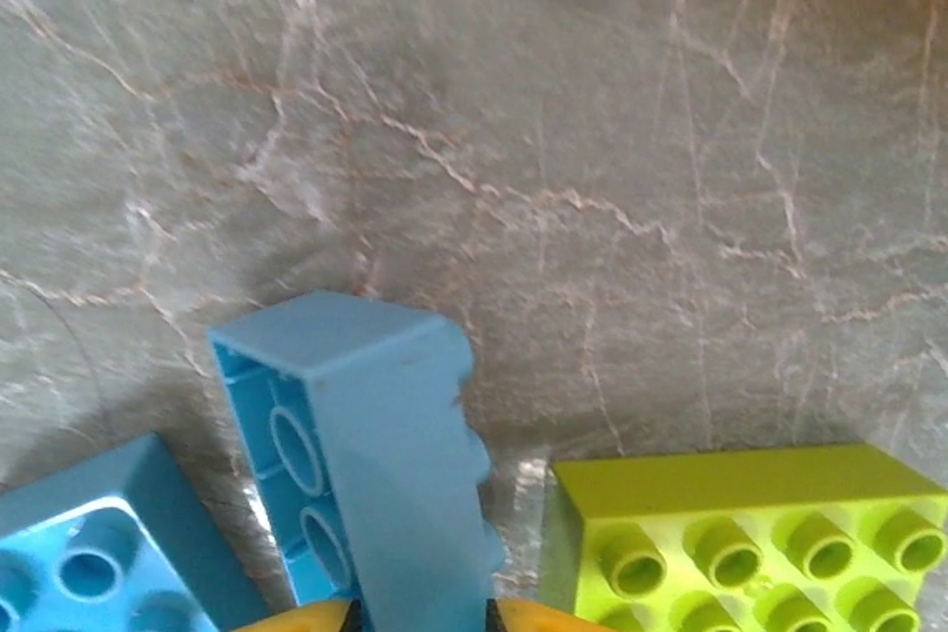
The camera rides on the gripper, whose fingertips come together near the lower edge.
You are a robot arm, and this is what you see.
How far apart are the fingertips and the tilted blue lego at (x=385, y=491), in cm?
2.7
